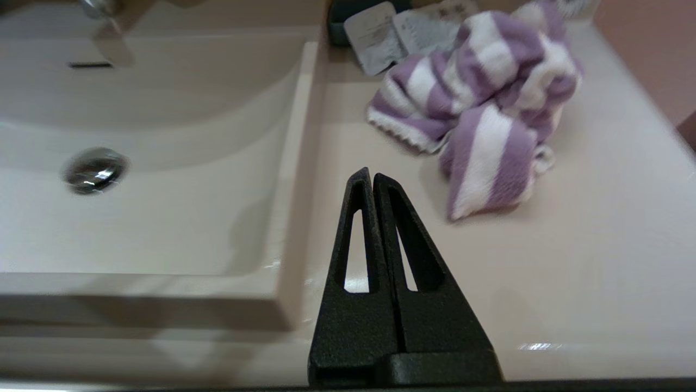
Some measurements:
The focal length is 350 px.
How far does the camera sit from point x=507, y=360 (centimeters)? 23.4 cm
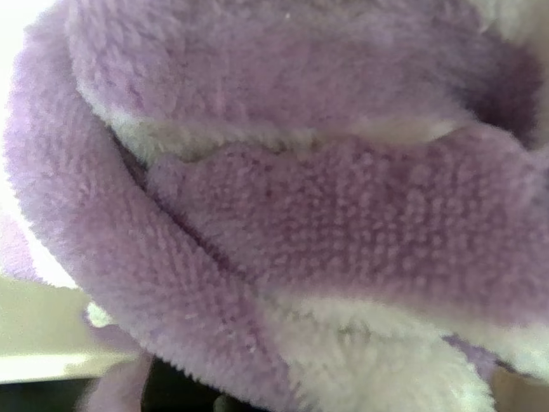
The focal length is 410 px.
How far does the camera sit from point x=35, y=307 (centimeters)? 23.1 cm
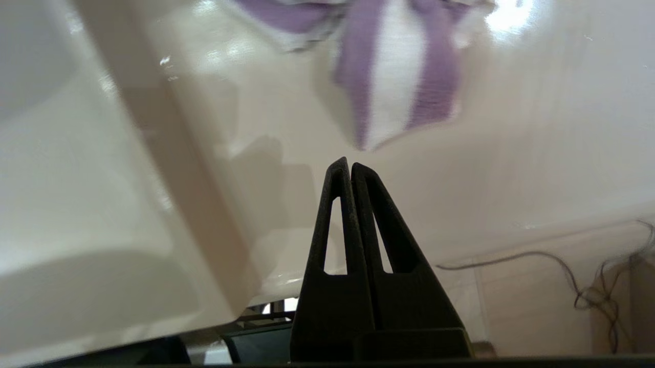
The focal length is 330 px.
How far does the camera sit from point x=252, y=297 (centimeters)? 28.9 cm
